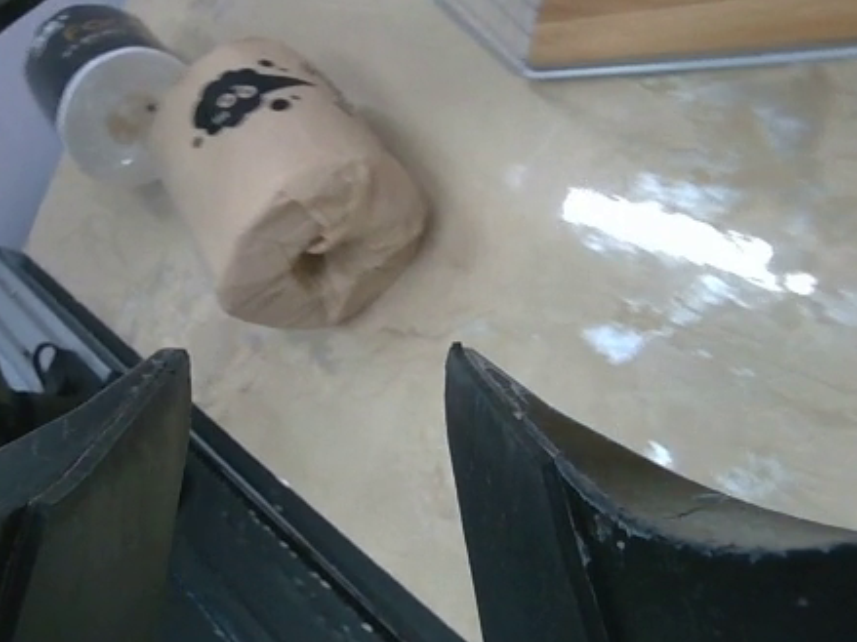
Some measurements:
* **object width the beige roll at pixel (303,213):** 9.5 centimetres
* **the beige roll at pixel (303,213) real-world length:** 14.8 centimetres
